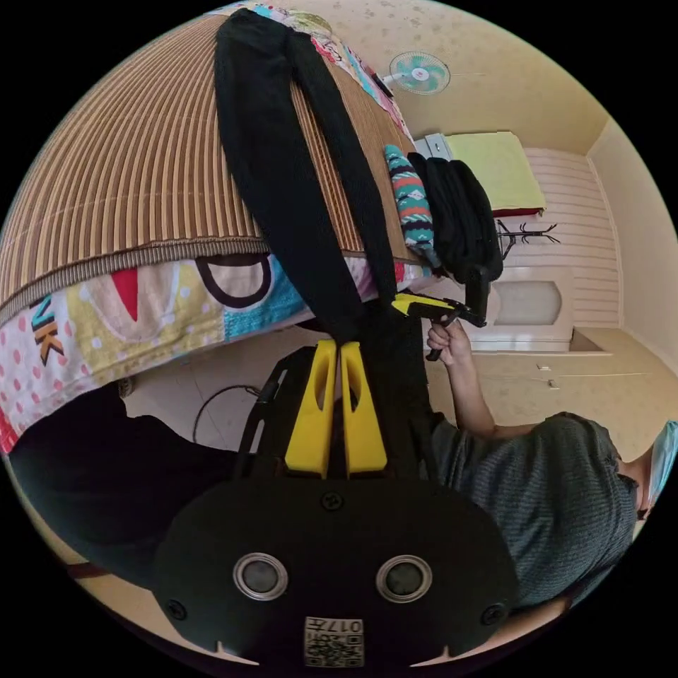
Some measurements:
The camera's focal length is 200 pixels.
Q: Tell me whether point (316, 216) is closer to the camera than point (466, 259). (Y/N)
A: Y
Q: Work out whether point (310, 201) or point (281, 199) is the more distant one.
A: It's point (310, 201).
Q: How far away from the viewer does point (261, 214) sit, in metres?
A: Estimated at 0.190 m.
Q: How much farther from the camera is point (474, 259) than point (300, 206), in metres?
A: That's about 0.369 m.
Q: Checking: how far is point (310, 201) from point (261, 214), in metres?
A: It comes to 0.083 m.
